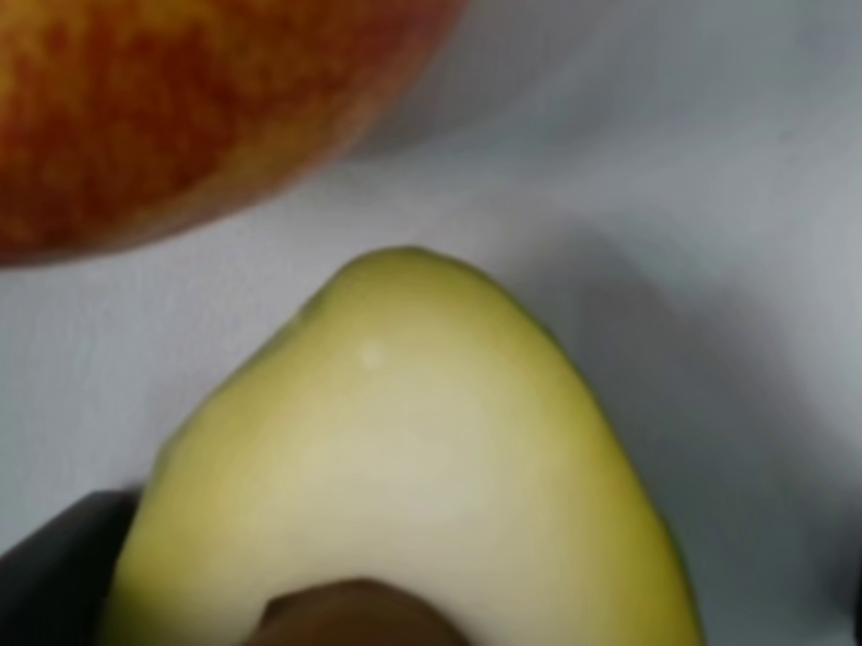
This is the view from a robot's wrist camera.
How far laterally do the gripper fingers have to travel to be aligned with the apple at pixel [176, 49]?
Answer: From here, 20 mm to the left.
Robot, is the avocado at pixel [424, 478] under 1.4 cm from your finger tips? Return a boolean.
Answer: false
